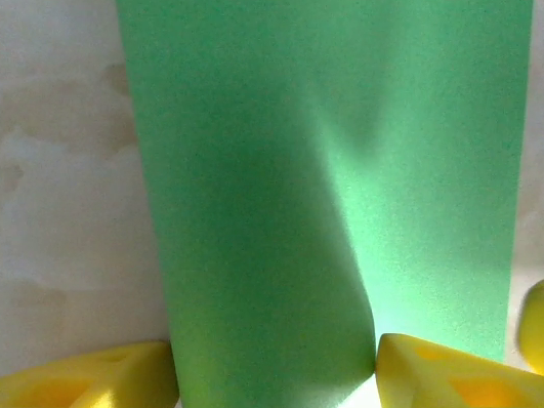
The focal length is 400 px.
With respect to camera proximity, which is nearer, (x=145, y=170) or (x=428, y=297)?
(x=145, y=170)

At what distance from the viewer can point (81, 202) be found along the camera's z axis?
0.247 feet

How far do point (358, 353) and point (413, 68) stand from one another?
64 millimetres

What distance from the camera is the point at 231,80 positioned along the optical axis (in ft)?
0.242

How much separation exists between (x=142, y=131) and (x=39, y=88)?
0.019m

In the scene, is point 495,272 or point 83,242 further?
point 495,272

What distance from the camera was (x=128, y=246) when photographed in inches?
3.13

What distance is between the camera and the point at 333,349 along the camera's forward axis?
90 millimetres

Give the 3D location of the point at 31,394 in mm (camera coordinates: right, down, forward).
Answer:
(-41, 32, 67)

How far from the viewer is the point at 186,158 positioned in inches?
2.93

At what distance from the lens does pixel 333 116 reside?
0.265ft

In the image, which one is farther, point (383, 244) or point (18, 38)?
point (383, 244)

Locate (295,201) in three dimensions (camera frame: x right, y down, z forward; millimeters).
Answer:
(5, 0, 82)

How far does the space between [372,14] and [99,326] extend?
0.083m

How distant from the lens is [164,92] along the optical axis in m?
0.071

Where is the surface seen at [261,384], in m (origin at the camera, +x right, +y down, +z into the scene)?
(-0.002, 0.039, 0.086)

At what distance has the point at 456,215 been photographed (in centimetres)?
9.5

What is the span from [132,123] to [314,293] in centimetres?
5.0

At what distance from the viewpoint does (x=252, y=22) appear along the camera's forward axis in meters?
0.072

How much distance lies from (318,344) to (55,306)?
55mm

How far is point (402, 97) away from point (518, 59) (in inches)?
1.16
